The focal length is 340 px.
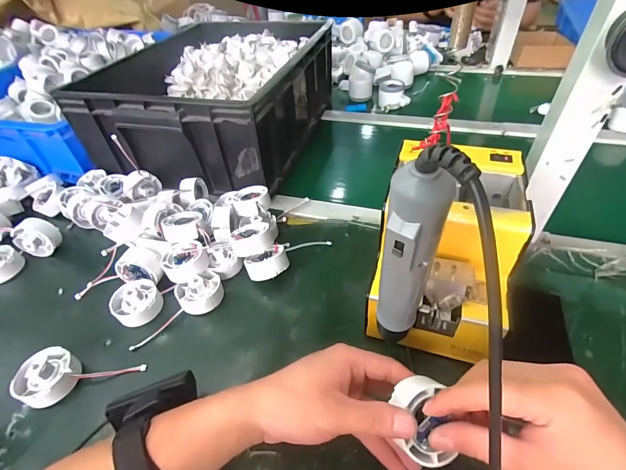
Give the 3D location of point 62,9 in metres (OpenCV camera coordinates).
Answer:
(-0.758, -0.683, 1.021)

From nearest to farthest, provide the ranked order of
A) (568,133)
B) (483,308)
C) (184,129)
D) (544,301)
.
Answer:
(483,308), (568,133), (544,301), (184,129)

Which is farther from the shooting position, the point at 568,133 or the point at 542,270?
the point at 542,270

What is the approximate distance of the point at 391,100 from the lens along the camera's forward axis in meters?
0.782

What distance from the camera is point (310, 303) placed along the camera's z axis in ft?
1.357

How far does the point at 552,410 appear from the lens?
0.187m

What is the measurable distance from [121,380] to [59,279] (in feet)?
0.688

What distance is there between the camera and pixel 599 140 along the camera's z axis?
0.670 metres

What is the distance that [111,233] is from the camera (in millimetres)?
474

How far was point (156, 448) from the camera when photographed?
0.243m

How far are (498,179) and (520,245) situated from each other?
8.8 cm

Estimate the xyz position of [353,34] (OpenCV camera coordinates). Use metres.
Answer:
(0.114, -0.569, 0.961)

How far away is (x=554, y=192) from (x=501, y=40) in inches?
27.28

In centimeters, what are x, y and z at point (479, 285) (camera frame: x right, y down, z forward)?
(15.3, 4.7, 31.0)

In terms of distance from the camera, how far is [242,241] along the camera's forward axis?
1.419 ft

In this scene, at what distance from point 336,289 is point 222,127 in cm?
28.5

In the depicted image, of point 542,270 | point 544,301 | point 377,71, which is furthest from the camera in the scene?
point 377,71

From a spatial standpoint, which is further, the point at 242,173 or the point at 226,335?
the point at 242,173

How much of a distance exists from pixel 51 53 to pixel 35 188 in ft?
1.294

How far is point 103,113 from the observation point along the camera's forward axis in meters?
0.522

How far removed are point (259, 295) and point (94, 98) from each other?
39.3cm

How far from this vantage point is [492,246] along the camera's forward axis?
13.9 cm

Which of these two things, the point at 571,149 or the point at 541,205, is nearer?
the point at 571,149
